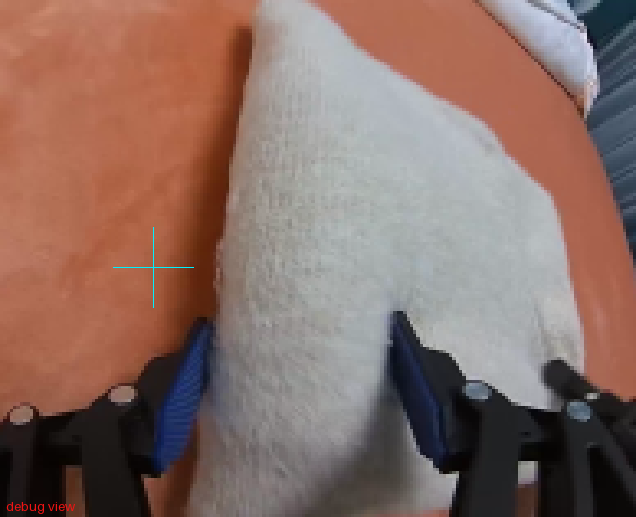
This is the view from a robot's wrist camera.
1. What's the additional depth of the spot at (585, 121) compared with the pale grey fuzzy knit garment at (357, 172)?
141 cm
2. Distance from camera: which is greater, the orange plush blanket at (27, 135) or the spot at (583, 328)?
the spot at (583, 328)
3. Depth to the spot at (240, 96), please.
19 cm
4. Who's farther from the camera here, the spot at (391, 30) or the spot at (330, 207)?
the spot at (391, 30)
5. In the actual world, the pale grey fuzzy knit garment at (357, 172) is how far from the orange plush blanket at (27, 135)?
15 cm
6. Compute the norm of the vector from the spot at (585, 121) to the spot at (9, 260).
230 cm
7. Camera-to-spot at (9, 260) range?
10 cm
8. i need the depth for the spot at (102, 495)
5 cm
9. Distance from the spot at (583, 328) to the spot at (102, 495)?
53 cm
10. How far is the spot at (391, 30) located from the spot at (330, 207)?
32 cm
